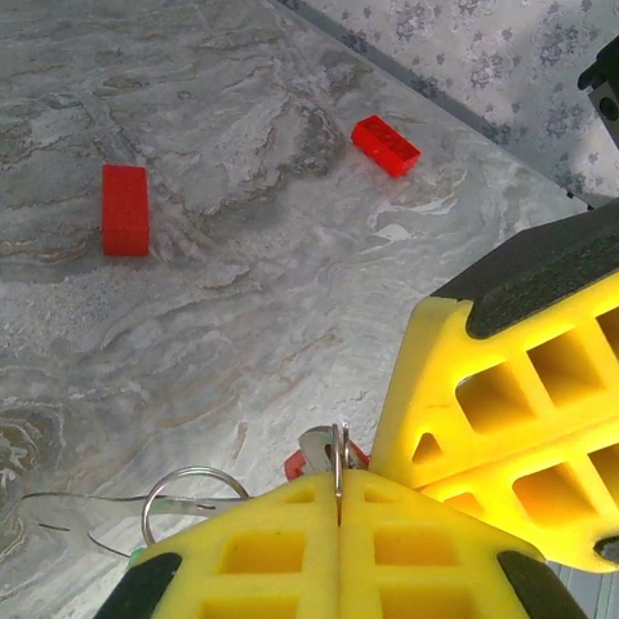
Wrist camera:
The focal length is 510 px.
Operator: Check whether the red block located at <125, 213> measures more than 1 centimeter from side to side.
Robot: yes
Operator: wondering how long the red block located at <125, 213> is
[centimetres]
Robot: 6.6 centimeters
